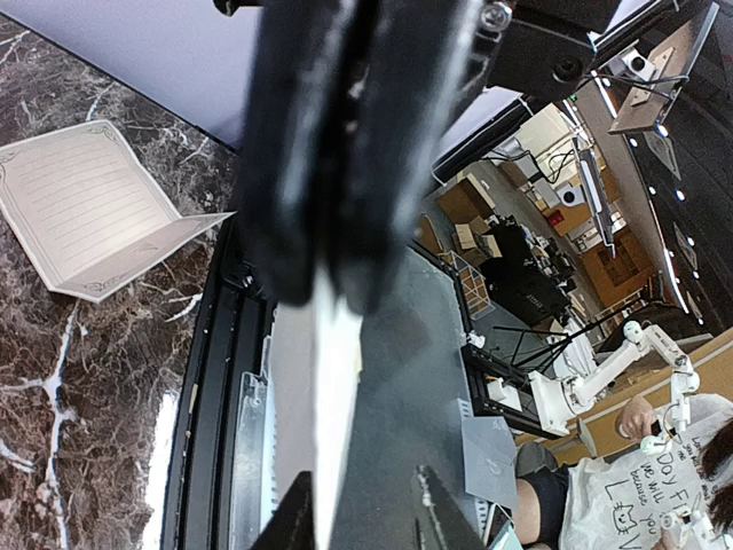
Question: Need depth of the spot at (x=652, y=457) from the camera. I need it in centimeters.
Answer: 68.6 cm

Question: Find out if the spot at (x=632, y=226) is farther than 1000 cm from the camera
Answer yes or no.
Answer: no

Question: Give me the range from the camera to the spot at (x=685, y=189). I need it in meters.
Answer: 3.527 m

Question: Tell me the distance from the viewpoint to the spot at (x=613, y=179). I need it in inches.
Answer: 172.7 in

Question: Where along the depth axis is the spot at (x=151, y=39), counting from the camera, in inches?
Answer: 18.1 in

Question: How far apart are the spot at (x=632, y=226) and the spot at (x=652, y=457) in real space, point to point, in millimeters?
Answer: 4700 mm

